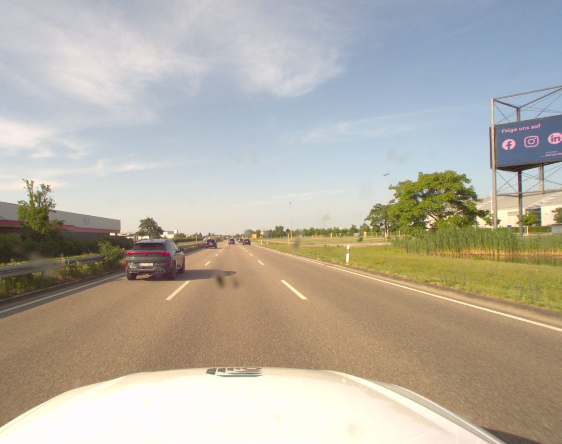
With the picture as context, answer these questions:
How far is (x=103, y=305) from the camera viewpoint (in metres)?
7.50

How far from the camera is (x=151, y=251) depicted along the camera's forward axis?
11.1m

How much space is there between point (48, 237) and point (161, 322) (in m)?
52.9

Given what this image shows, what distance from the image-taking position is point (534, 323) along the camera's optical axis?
6625 mm

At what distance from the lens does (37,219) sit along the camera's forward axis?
150 ft

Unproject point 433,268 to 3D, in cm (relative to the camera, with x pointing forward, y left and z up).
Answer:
(1983, -798, -253)

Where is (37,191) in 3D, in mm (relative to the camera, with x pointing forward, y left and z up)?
(46665, 36943, 4628)

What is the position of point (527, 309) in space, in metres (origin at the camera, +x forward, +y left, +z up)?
(7.54, -4.78, -1.75)

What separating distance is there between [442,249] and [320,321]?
31.8 metres

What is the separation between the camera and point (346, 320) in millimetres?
6526

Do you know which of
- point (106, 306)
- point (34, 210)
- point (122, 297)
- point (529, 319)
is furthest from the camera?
point (34, 210)

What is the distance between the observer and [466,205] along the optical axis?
4188 cm

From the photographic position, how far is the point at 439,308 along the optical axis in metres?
7.78

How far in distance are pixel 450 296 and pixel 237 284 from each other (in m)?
6.06

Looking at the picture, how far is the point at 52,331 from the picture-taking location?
524 cm

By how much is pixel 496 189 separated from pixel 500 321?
36807mm

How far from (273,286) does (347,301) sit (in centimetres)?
305

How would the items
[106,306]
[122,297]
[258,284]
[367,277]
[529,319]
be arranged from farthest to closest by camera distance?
[367,277] → [258,284] → [122,297] → [106,306] → [529,319]

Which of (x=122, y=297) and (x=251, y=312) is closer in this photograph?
(x=251, y=312)

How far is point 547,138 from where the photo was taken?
3714 centimetres

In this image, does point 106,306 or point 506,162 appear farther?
point 506,162

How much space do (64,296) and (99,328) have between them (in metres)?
4.23

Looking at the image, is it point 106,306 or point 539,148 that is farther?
point 539,148
